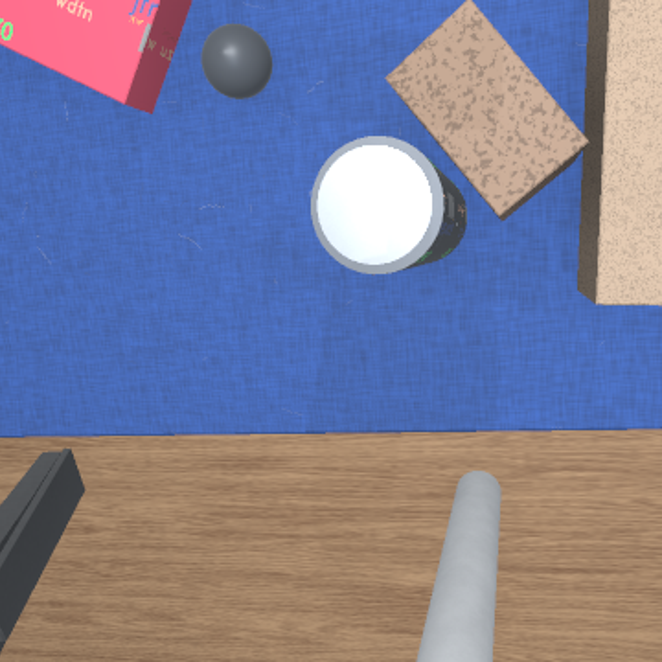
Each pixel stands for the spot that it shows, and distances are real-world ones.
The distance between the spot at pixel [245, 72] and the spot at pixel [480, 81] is 141 mm.
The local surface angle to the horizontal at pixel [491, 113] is 0 degrees.
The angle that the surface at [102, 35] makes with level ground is 0 degrees.
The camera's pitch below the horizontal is 72 degrees.
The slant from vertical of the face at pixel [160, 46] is 0 degrees.
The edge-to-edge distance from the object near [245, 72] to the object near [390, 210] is 91 mm.
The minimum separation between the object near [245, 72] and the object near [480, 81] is 82 mm.
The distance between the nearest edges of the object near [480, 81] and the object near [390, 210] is 7 mm.
